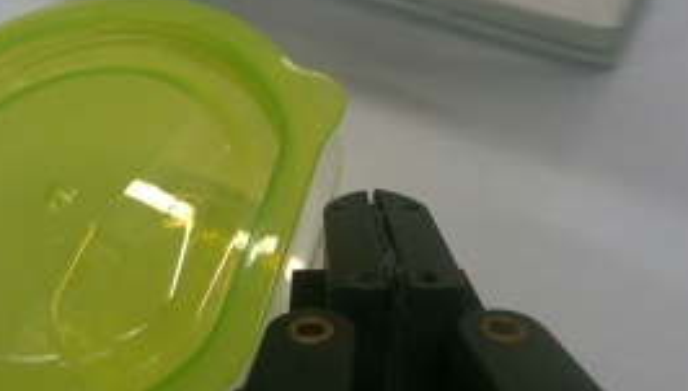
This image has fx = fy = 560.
- which is deeper the point at 469,379 or the point at 539,148
= point at 539,148
- What is the depth value of the point at 640,78? (Unit: m) Digits only.
= 0.176
- Please tell me the depth of the point at 34,177 as seen from the camera. (Unit: m) Digits only.
= 0.173
